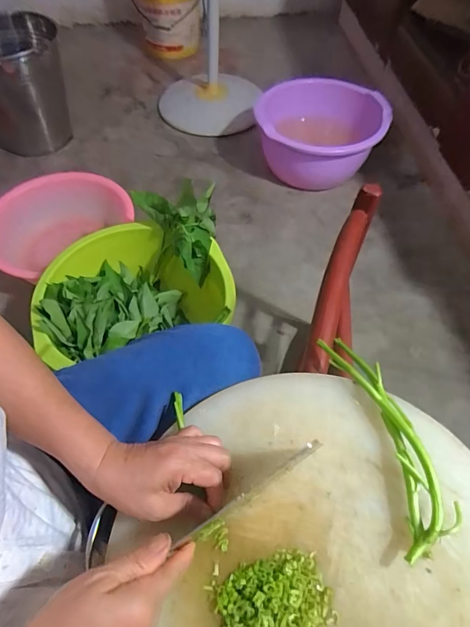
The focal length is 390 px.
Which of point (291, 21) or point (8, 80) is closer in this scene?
point (8, 80)

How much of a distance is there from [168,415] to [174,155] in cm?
111.9

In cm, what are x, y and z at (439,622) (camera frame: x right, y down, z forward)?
(16.7, 25.3, 31.7)

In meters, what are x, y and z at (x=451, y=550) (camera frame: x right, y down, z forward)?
(0.189, 0.209, 0.345)

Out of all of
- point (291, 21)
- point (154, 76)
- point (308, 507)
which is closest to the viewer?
point (308, 507)

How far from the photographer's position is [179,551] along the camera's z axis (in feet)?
0.985

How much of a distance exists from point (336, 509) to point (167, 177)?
115.3cm

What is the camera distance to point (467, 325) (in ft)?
3.199

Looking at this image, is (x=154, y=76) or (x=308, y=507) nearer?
(x=308, y=507)

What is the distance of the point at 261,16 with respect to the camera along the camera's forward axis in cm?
185.2

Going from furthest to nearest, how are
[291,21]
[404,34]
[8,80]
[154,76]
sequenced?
[291,21] → [154,76] → [404,34] → [8,80]

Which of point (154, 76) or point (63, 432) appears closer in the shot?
point (63, 432)

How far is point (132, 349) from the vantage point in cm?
46.4

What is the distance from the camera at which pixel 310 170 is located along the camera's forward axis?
1.161m

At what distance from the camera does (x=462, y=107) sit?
120.2 cm

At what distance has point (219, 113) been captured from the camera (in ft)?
4.626

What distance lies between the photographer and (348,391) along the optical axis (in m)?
0.424

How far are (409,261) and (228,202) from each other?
533mm

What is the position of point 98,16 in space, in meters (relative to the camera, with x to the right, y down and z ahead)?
(-0.581, -1.242, 1.713)

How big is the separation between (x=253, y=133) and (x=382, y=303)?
711 mm

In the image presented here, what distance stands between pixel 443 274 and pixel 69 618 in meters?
1.079

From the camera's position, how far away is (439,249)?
3.568 feet

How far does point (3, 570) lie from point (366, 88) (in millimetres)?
1409
